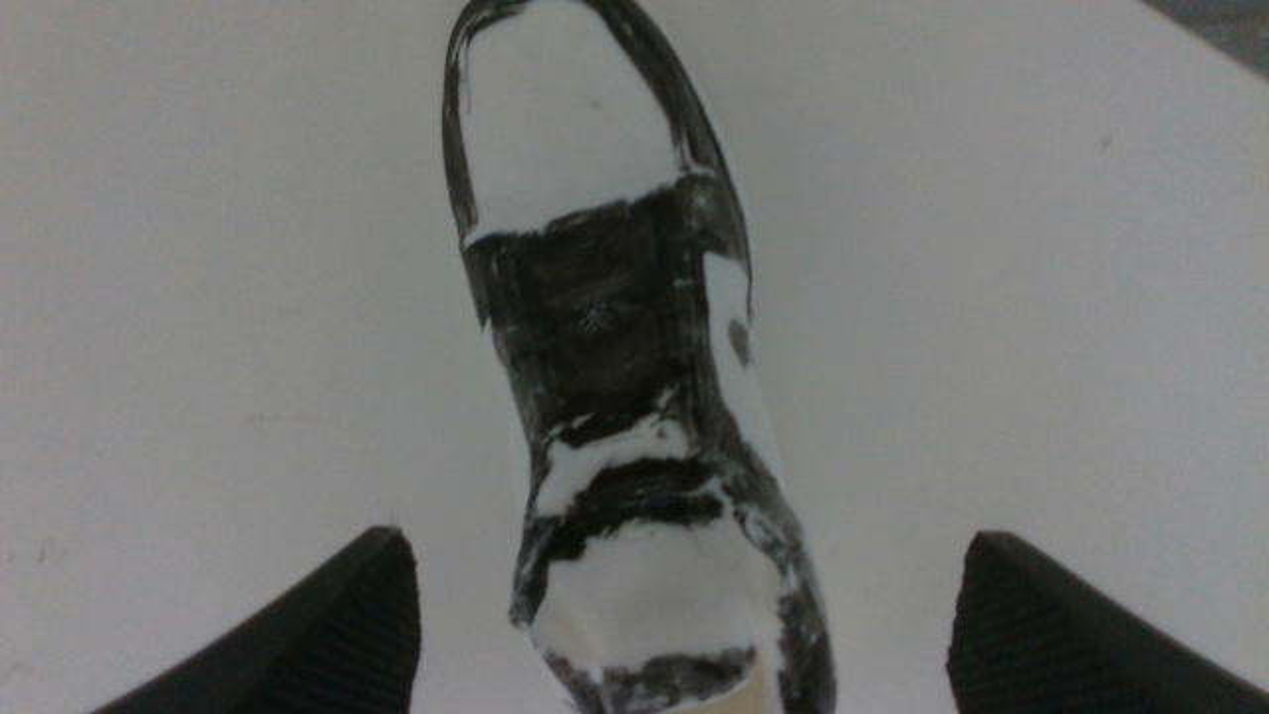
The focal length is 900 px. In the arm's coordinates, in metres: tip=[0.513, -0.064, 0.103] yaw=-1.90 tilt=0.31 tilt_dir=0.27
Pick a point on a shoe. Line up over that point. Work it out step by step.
Shoe: at (625, 377)
Spot straight below the gripper: (703, 540)
Offset right in the picture ~ -0.016 m
Offset up in the picture ~ 0.024 m
Picture right, in the arm's axes = (cos(yaw), sin(yaw)) = (cos(-1.90), sin(-1.90)) = (-0.323, -0.946)
Picture up, in the arm's axes = (-sin(yaw), cos(yaw)) = (0.946, -0.323)
Move = offset right * picture right + offset up * picture up = -0.016 * (-0.323, -0.946) + 0.024 * (0.946, -0.323) = (0.028, 0.007) m
New position = tip + move = (0.513, -0.064) + (0.028, 0.007) = (0.541, -0.057) m
Length of the move = sqrt(0.028**2 + 0.007**2) = 0.029 m
Lined up to begin with (within 0.02 m)? 0.029 >= 0.02, so no
